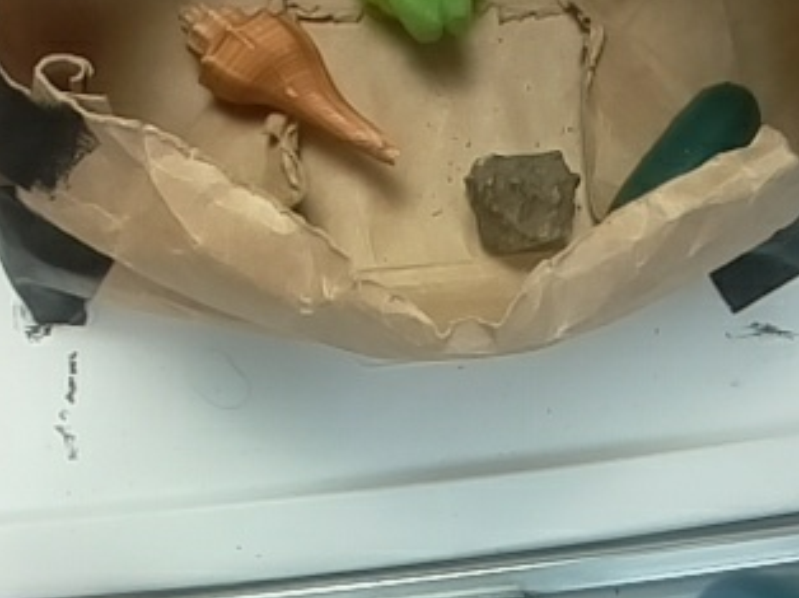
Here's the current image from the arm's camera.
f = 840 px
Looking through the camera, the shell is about 263 mm away.
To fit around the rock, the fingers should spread 33 mm.
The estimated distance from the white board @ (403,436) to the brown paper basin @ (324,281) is 132 mm.
